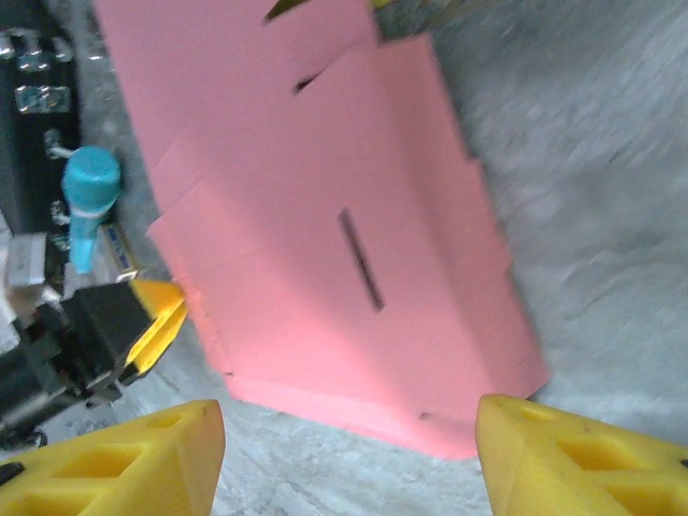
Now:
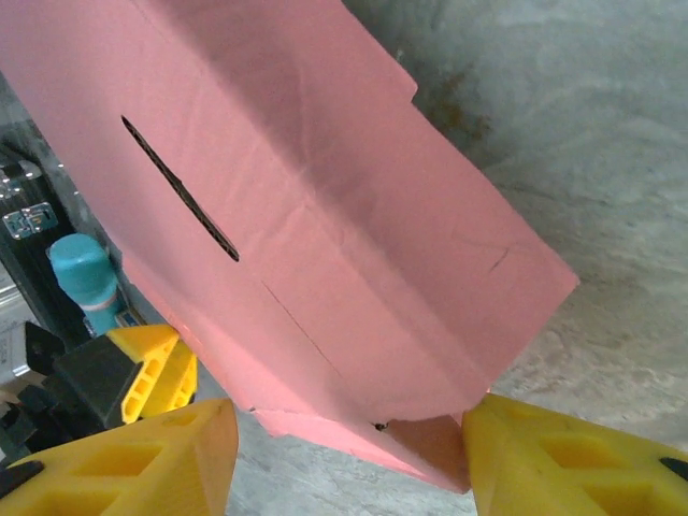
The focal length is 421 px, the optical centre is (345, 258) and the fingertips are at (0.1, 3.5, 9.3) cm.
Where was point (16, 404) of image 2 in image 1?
[37, 318]
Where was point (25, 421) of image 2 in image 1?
[50, 340]
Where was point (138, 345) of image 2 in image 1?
[155, 302]
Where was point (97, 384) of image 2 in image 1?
[114, 325]
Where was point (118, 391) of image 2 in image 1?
[132, 340]
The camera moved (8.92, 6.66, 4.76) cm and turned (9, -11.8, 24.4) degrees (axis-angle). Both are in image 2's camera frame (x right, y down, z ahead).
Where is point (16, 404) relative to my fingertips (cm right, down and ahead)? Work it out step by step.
In image 1: (37, 318)
Lens distortion: small
With the camera's turn undone = (37, 318) rotated by (-9, 11.8, -24.4) degrees = (200, 475)
Shift in x = 200 - 16 = 184 px
Pixels from centre = 200 - 345 = -145 px
Depth = (focal length · move right - pixels from centre · move ahead) / shift = (421 · 8.92 - (-145) · 4.76) / 184 = (3755.32 - (-690.2)) / 184 = 4445.52 / 184 = 24.2 cm
Right of the camera ≈ -19.1 cm
Down from the camera ≈ 8.5 cm
From the fingertips = (right, down, depth) - fingertips = (-19.1, 8.5, 24.2) - (0.1, 3.5, 9.3) = (-19.2, 5.0, 14.9) cm
Between the fingers? no
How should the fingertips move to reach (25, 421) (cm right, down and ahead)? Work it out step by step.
In image 1: (50, 340)
Lens distortion: small
With the camera's turn undone = (50, 340) rotated by (-9, 11.8, -24.4) degrees = (217, 492)
Shift in x = 217 - 25 = 192 px
Pixels from centre = 217 - 345 = -128 px
Depth = (focal length · move right - pixels from centre · move ahead) / shift = (421 · 8.92 - (-128) · 4.76) / 192 = (3755.32 - (-609.28)) / 192 = 4364.6 / 192 = 22.7 cm
Right of the camera ≈ -17.5 cm
Down from the camera ≈ 9.0 cm
From the fingertips = (right, down, depth) - fingertips = (-17.5, 9.0, 22.7) - (0.1, 3.5, 9.3) = (-17.6, 5.5, 13.4) cm
Between the fingers? no
